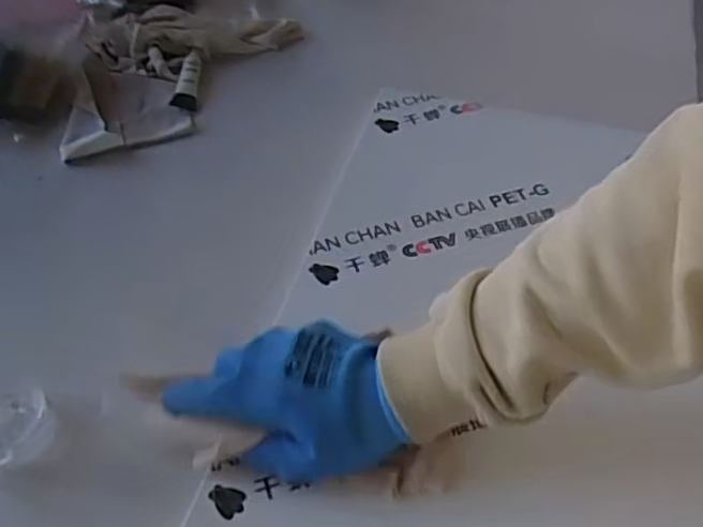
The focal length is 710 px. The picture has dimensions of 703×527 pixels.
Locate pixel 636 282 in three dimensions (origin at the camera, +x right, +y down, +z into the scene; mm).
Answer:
(143, 9, 360)

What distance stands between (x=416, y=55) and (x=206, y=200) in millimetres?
517

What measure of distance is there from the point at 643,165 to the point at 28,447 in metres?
0.42

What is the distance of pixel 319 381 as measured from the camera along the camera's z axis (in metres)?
0.44

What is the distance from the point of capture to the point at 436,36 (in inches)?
41.60

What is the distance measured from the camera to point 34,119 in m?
0.71

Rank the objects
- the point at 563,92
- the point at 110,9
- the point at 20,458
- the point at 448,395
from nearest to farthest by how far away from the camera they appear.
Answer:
the point at 448,395, the point at 20,458, the point at 110,9, the point at 563,92

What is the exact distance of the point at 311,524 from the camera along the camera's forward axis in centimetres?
43.6

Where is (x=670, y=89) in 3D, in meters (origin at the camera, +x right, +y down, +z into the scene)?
(0.583, -0.319, 1.307)

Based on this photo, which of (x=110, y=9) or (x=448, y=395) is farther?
(x=110, y=9)

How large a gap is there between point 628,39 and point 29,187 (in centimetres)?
97.3

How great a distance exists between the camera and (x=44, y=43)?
2.542 ft

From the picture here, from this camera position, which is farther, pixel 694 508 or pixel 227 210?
pixel 227 210

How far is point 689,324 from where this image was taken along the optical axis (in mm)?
347

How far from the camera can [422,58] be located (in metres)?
1.09

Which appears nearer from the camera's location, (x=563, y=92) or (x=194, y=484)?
(x=194, y=484)

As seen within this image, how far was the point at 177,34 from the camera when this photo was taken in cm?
78.3

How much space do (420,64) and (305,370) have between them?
0.77 meters

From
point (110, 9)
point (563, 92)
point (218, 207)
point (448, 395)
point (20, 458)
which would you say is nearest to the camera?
point (448, 395)

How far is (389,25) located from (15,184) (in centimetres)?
56.4

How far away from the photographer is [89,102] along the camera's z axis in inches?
29.19

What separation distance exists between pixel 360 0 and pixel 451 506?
0.71 metres

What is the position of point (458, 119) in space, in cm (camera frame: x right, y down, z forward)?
(10.4, -14.1, 69.7)
